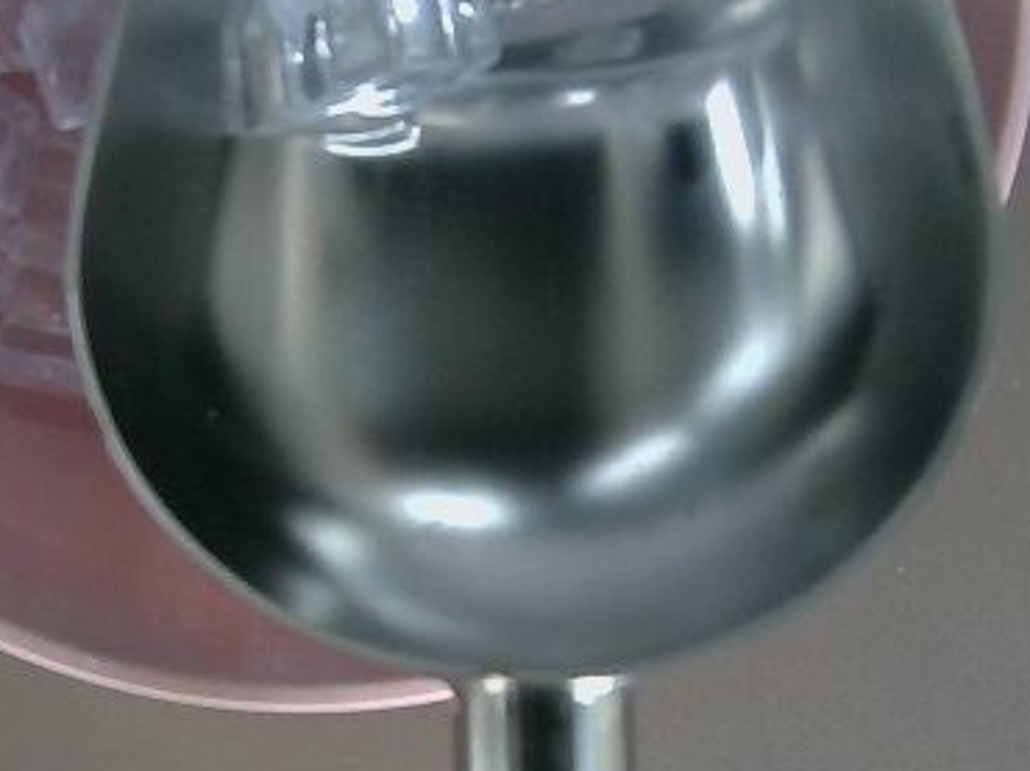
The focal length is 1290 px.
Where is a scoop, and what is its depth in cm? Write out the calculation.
Location: (533, 393)
Edge pixels: (132, 478), (920, 478)
Apparent size = 920 - 132 = 788 px
Real size ≈ 8.4 cm
Distance = focal length · real size / apparent size = 1290 · 8.4 / 788 = 13.8 cm
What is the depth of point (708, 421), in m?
0.140
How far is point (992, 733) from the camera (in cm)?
28.0
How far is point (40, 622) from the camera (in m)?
0.173
